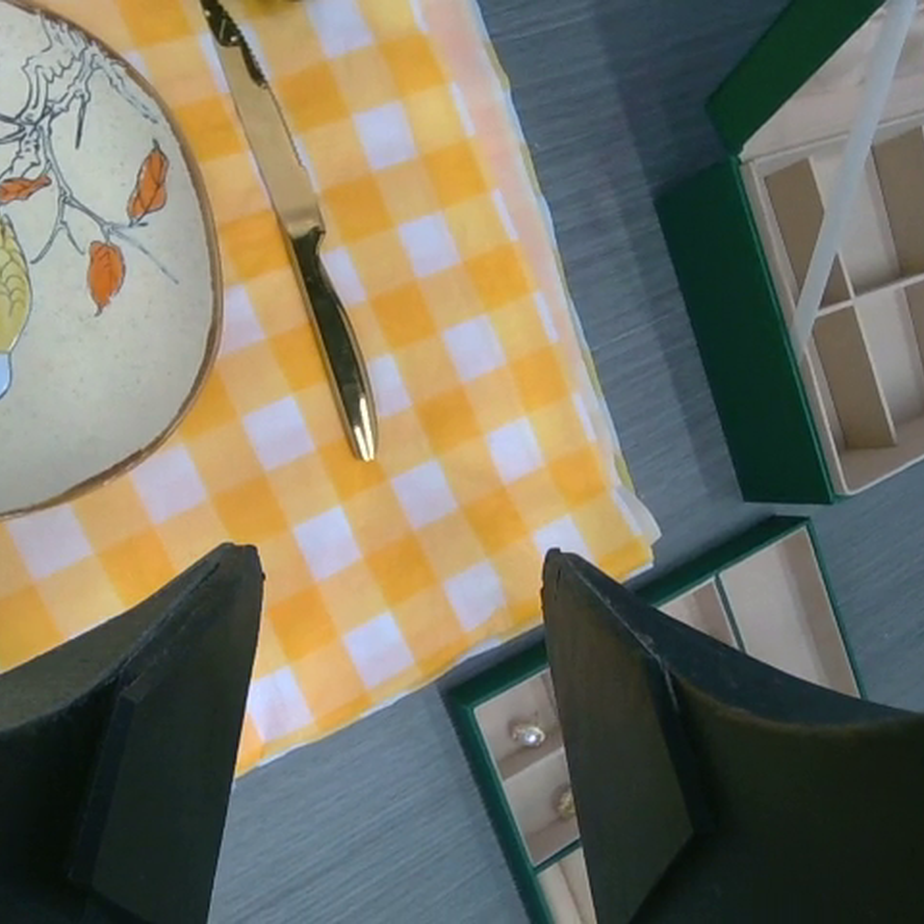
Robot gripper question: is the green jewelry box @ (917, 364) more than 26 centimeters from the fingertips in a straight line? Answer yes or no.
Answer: yes
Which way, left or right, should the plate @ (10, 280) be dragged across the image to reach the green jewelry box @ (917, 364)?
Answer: right
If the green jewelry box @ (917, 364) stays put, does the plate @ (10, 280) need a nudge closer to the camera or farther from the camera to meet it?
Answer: farther
